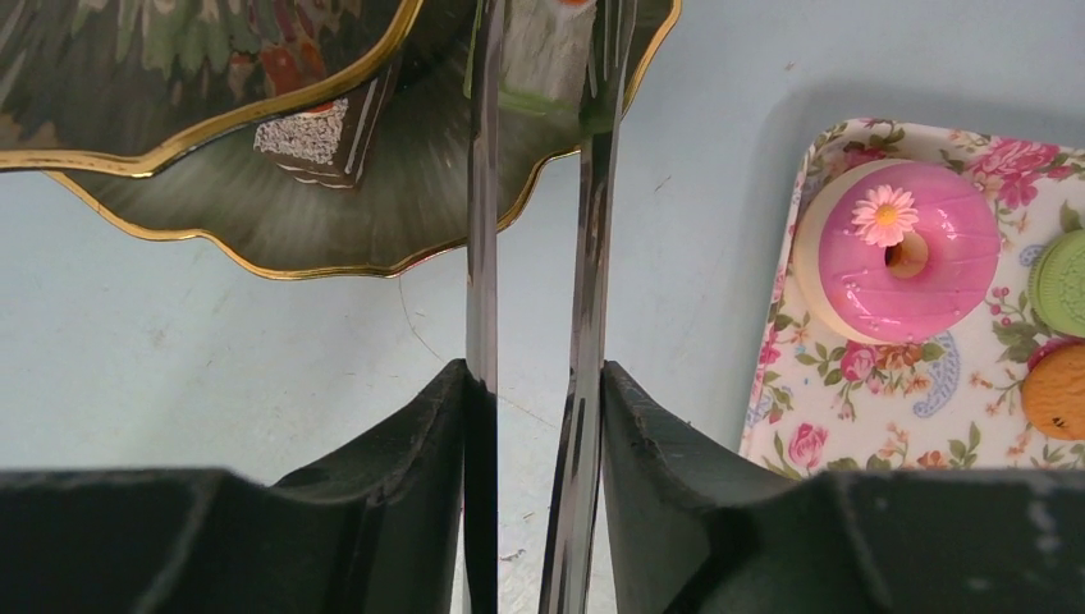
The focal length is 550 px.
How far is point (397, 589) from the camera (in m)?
0.068
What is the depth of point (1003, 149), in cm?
20.8
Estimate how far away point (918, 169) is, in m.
0.192
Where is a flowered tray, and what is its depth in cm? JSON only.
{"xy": [860, 406], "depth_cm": 23.2}
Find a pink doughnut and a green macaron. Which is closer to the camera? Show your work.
Pink doughnut: at (891, 294), depth: about 19.4 cm
Green macaron: at (1056, 278), depth: about 21.9 cm
Comparison: 19.4 < 21.9
Answer: pink doughnut
